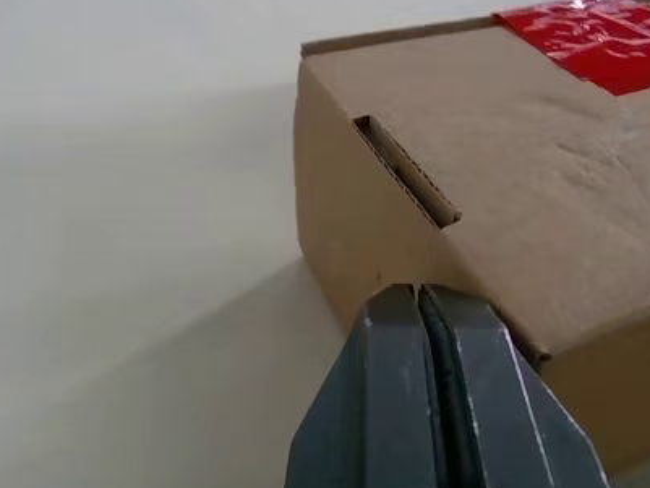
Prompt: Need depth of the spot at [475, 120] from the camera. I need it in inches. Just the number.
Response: 5

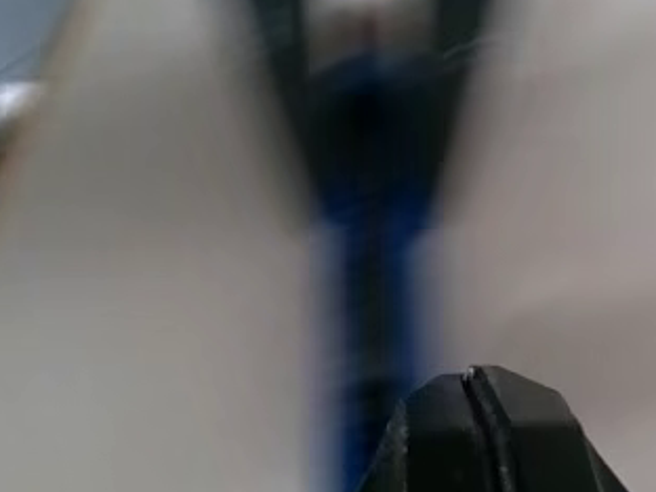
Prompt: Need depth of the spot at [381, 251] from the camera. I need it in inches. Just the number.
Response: 5

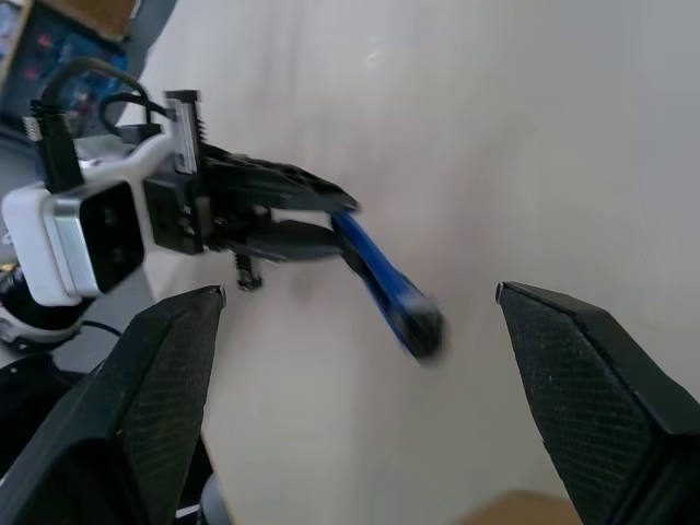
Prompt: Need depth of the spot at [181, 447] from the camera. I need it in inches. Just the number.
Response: 3

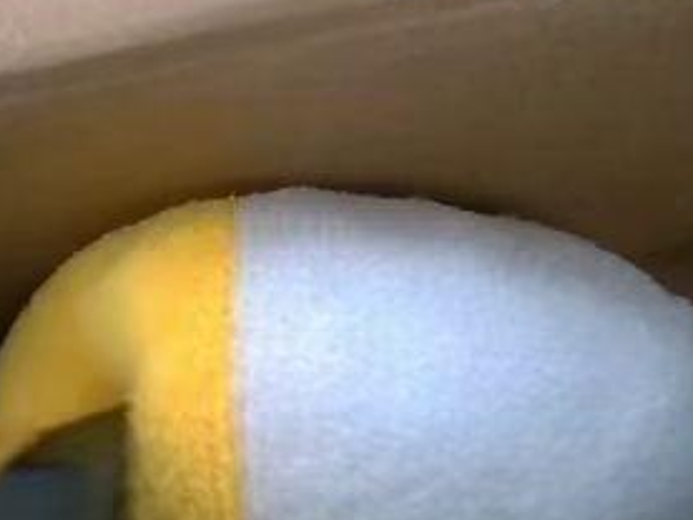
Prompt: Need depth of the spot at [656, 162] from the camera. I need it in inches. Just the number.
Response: 4

